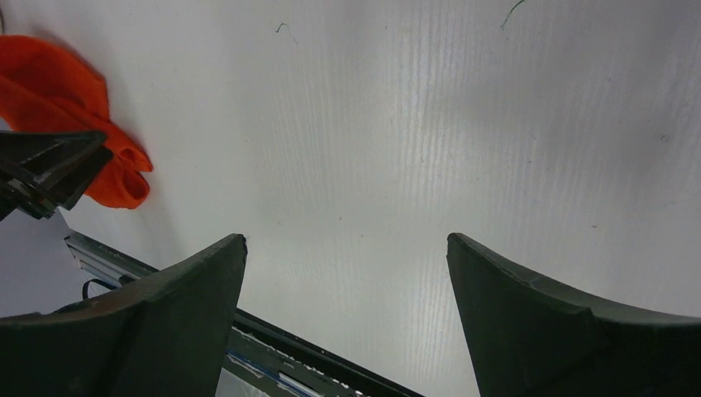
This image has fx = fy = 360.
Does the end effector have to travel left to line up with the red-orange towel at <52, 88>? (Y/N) Y.
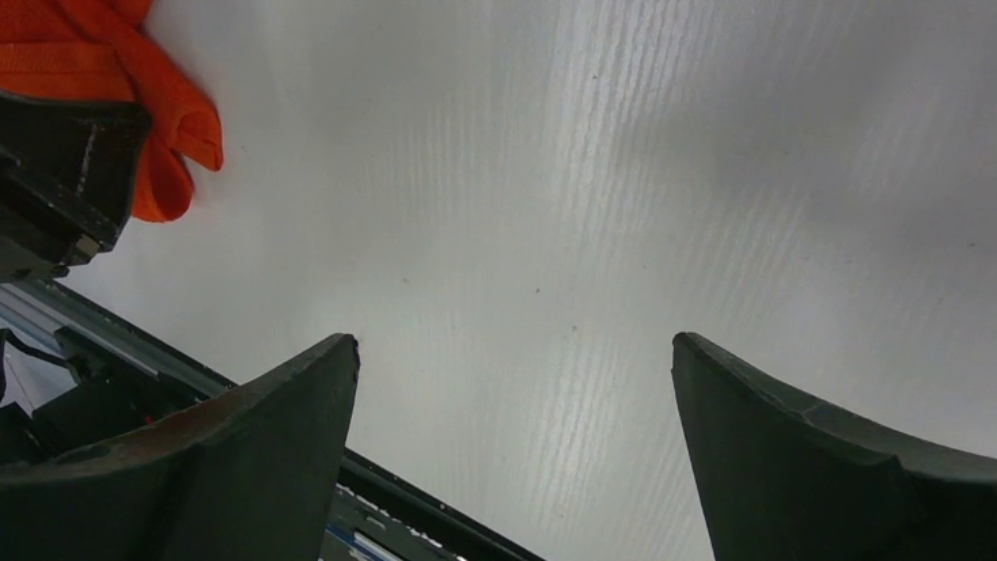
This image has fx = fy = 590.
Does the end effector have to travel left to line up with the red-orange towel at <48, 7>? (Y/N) Y.
